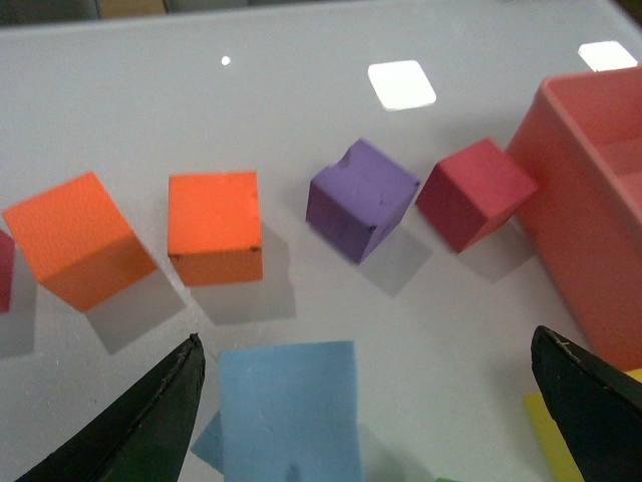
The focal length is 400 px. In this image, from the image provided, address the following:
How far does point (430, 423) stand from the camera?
0.905 ft

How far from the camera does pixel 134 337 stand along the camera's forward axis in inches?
11.07

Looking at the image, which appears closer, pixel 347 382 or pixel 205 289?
pixel 347 382

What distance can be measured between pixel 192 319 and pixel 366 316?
0.130 metres

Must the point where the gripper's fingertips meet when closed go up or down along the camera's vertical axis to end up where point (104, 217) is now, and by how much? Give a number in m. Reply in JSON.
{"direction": "up", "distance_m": 0.040}

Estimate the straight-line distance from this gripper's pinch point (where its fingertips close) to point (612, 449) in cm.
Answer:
5.6

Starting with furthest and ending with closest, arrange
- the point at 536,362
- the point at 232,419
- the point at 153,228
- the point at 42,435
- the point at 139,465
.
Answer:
1. the point at 153,228
2. the point at 42,435
3. the point at 232,419
4. the point at 536,362
5. the point at 139,465

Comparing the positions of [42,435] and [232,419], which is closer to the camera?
[232,419]

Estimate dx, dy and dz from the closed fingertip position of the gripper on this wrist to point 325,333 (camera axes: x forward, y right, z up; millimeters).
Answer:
(195, -5, -43)

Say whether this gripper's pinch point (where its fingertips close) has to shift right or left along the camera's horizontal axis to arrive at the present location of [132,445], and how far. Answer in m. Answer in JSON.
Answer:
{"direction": "left", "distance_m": 0.041}

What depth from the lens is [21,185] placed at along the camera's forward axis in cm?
32.1

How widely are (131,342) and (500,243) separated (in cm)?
30.7

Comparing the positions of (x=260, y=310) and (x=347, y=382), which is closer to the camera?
(x=347, y=382)

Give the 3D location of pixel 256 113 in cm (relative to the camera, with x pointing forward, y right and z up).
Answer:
(38.4, -6.2, 12.8)

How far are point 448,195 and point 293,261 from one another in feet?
0.434

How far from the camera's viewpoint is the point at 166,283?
30.1cm

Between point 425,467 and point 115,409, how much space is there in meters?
0.246

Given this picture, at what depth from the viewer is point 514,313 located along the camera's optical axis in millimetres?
322

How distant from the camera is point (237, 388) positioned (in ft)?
0.526

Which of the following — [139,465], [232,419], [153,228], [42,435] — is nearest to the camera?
[139,465]

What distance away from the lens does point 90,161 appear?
337mm

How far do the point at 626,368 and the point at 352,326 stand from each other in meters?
0.195

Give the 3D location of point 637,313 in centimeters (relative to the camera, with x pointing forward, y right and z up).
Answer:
(26.4, 21.1, -4.4)

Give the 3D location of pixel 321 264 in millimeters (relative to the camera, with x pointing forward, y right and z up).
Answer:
(321, 1, -14)

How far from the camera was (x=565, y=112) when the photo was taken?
0.284 metres

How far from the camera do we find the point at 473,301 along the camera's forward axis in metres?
0.323

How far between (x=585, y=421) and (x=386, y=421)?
0.685 ft
